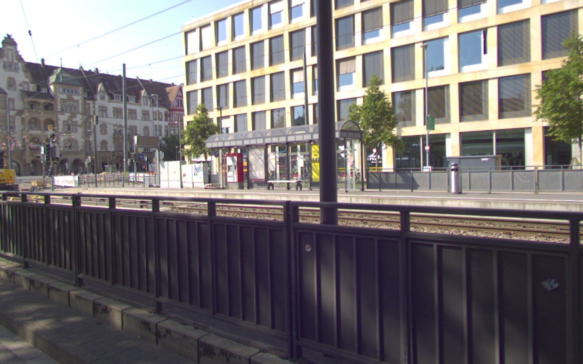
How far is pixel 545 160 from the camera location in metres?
31.1

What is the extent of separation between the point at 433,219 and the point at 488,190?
524cm

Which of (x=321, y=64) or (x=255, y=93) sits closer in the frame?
(x=321, y=64)

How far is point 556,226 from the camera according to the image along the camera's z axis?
10.4 metres

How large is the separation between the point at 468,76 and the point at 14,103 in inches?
2916

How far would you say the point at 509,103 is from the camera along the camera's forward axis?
32181 mm

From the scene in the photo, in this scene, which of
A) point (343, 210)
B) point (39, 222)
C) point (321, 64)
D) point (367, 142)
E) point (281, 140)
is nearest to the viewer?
point (321, 64)

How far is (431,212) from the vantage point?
12960mm

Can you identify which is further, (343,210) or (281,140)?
(281,140)

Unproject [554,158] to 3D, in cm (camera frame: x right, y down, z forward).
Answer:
(1785, -156, 3076)

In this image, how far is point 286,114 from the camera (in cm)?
4384

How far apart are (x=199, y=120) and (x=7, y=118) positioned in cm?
5047

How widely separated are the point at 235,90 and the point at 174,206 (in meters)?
31.9

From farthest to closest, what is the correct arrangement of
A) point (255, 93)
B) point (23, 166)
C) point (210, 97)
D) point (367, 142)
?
point (23, 166) > point (210, 97) > point (255, 93) > point (367, 142)

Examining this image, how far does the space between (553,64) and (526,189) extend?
19.4m

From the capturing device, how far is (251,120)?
4697cm

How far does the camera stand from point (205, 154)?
42583 millimetres

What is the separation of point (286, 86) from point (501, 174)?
100ft

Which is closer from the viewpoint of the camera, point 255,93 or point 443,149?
point 443,149

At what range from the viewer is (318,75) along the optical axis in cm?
263

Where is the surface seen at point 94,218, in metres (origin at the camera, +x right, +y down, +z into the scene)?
(-4.71, 0.84, 9.93)

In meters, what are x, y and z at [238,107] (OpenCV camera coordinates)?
(-6.14, -8.33, 48.45)

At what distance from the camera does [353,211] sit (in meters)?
13.5
